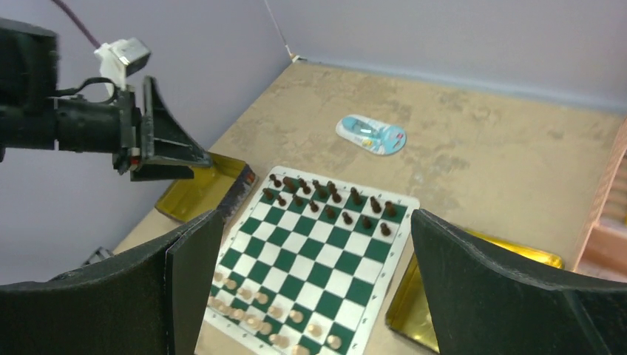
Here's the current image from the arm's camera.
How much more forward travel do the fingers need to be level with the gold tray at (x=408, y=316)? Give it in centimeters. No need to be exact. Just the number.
5

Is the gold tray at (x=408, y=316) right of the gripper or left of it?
right

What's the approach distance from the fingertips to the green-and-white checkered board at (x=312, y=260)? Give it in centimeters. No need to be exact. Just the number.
16

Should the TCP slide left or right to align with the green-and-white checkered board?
left

